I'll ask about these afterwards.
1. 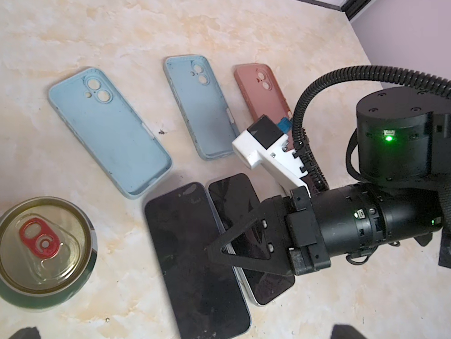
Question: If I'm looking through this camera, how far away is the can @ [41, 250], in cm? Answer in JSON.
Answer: {"answer_cm": 16.3}

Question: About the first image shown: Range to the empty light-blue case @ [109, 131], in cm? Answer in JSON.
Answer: {"answer_cm": 33.7}

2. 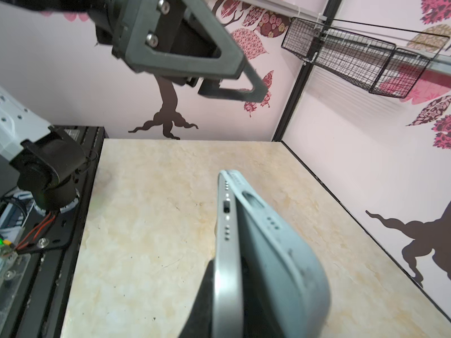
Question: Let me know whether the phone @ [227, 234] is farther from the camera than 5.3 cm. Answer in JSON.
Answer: {"answer": true}

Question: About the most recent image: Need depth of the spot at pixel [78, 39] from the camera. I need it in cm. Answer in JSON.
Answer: {"answer_cm": 49.2}

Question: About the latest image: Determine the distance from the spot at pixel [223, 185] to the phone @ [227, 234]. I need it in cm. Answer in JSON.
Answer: {"answer_cm": 3.7}

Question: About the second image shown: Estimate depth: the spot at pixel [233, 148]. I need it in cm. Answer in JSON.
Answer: {"answer_cm": 73.1}

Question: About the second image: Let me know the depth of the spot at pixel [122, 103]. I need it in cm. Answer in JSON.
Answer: {"answer_cm": 62.2}

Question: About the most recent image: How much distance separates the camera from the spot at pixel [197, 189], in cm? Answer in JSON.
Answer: {"answer_cm": 53.1}

